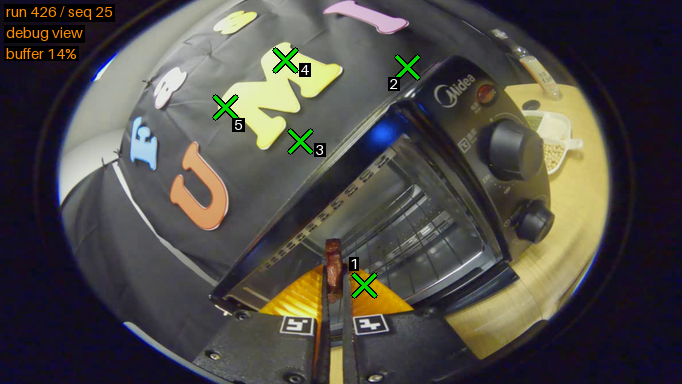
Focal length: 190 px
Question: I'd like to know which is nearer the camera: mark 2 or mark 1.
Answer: Mark 1.

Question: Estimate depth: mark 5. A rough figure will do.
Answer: About 463mm.

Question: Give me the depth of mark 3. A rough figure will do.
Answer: About 474mm.

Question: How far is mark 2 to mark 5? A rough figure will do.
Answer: About 589mm.

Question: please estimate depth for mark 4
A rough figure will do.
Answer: About 414mm.

